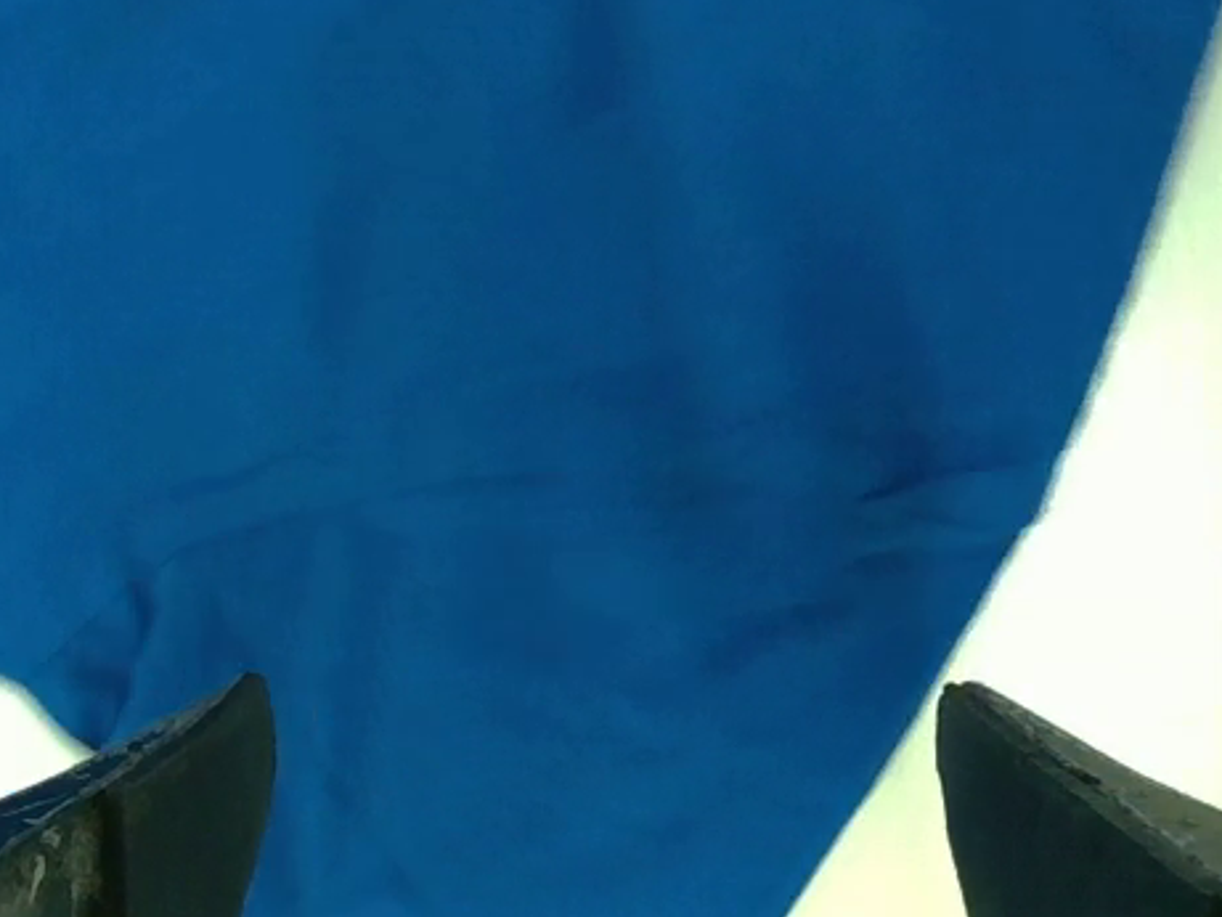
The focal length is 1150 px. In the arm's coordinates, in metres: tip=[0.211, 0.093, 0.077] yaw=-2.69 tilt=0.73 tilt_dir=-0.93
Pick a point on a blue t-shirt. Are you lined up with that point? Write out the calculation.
Blue t-shirt: at (401, 303)
Spot straight below the gripper: (663, 602)
Error right in the picture ~ -0.048 m
Error up in the picture ~ 0.054 m
Picture right, in the arm's axes = (cos(yaw), sin(yaw)) = (cos(-2.69), sin(-2.69)) = (-0.900, -0.436)
Picture up, in the arm's axes = (-sin(yaw), cos(yaw)) = (0.436, -0.900)
Move = error right * picture right + error up * picture up = -0.048 * (-0.900, -0.436) + 0.054 * (0.436, -0.900) = (0.067, -0.028) m
New position = tip + move = (0.211, 0.093) + (0.067, -0.028) = (0.278, 0.065) m
Distance to move = sqrt(0.067**2 + (-0.028)**2) = 0.073 m
Lined up (within 0.02 m)? 0.073 >= 0.02, so no
